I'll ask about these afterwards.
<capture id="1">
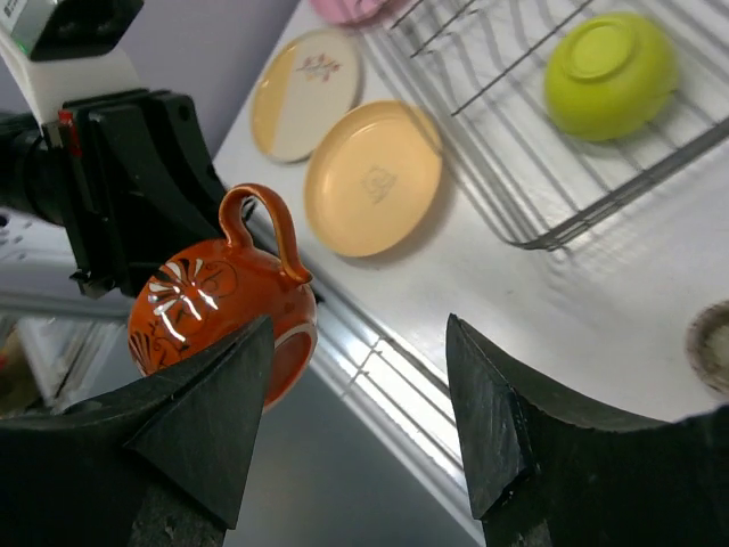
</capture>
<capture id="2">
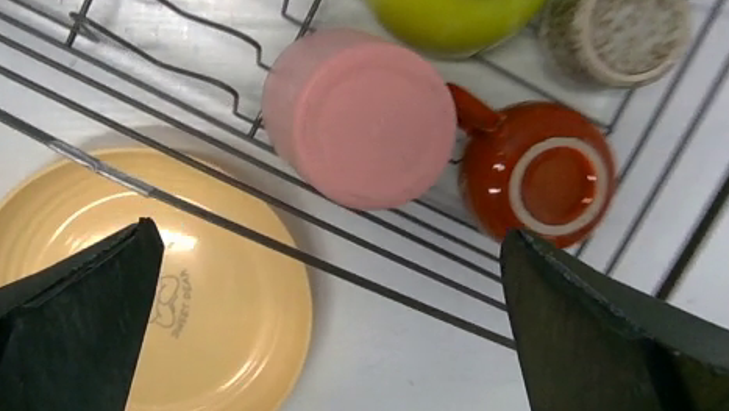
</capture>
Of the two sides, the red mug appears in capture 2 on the right.
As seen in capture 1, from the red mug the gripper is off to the right.
